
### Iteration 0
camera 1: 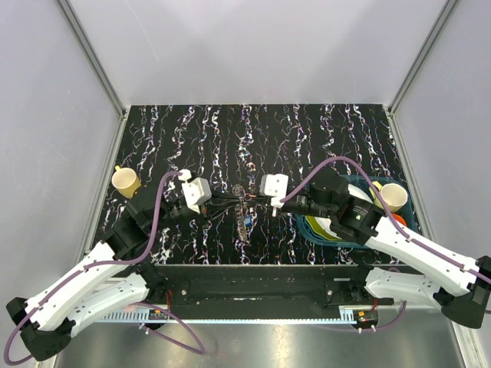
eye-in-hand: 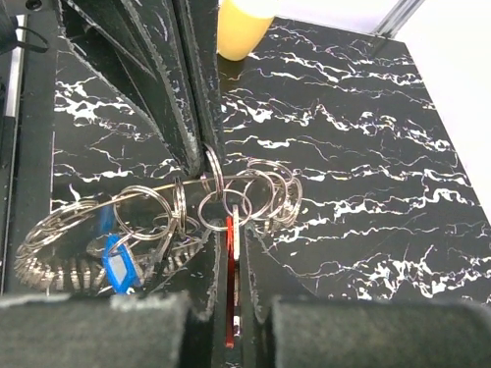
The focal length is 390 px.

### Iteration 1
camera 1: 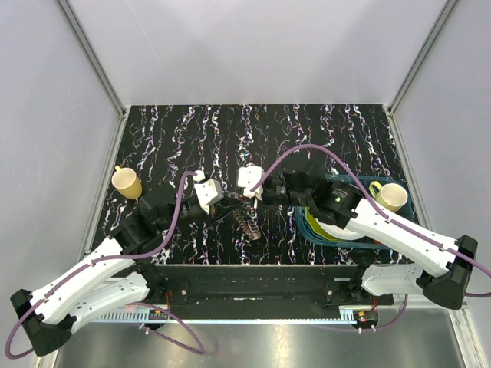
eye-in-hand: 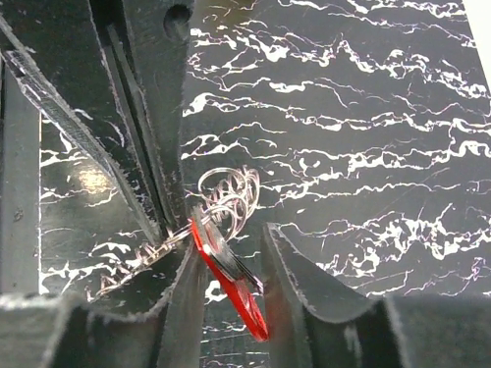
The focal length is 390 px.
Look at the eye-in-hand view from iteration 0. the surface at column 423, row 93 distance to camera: 79.1 cm
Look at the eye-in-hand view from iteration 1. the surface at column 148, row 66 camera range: 9.7 cm
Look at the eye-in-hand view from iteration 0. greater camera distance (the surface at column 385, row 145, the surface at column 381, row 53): the surface at column 381, row 53
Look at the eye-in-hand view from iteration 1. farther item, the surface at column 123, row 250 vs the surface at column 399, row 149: the surface at column 399, row 149
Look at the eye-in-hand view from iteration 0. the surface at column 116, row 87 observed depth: 15.2 cm
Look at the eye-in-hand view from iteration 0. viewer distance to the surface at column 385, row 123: 70.1 cm
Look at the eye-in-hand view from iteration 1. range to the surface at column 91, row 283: 37.5 cm
